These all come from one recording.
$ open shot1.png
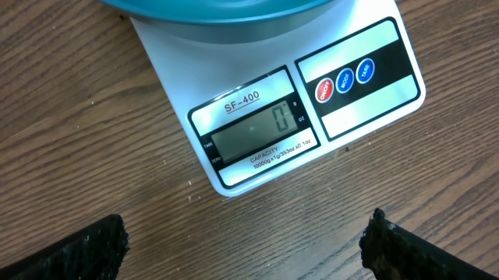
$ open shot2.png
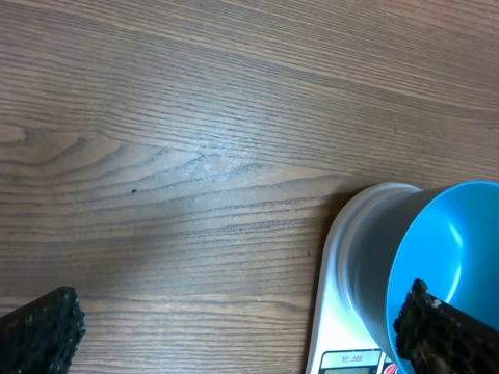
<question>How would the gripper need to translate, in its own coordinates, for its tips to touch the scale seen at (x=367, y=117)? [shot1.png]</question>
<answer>That's 7.6 cm right, 1.4 cm up and 8.3 cm forward.</answer>
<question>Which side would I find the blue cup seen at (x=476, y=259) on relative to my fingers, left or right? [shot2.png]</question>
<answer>Hmm, right.</answer>
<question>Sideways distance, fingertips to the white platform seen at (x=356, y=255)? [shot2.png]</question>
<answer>Estimate: 8.9 cm right.</answer>
